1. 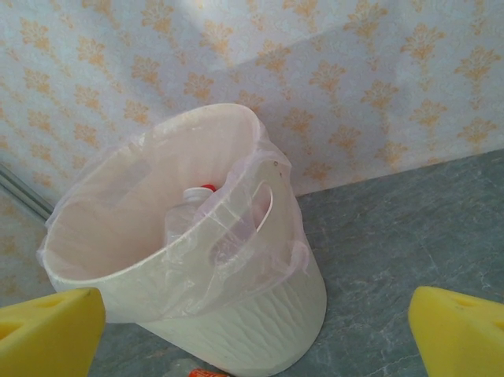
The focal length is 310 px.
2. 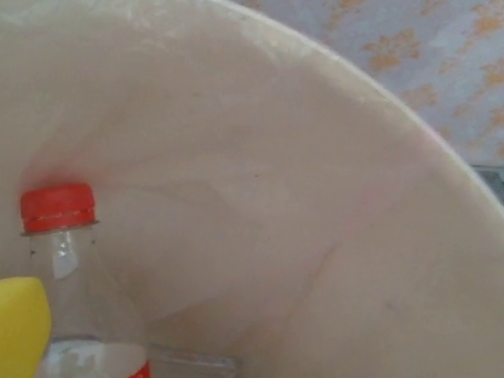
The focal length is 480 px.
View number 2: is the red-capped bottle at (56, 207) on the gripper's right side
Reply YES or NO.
NO.
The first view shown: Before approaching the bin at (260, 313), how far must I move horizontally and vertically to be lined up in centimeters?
Translate 0.5 cm to the right and 17.7 cm down.
